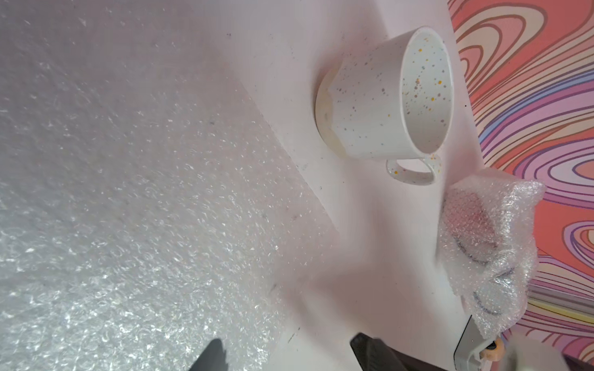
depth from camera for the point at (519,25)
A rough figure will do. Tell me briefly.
The point at (519,25) sits 432 millimetres from the camera.

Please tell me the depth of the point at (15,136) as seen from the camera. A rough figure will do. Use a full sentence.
The camera's distance to the point at (15,136) comes out to 134 millimetres.

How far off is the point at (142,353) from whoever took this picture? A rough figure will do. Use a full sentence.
The camera's distance to the point at (142,353) comes out to 172 millimetres.

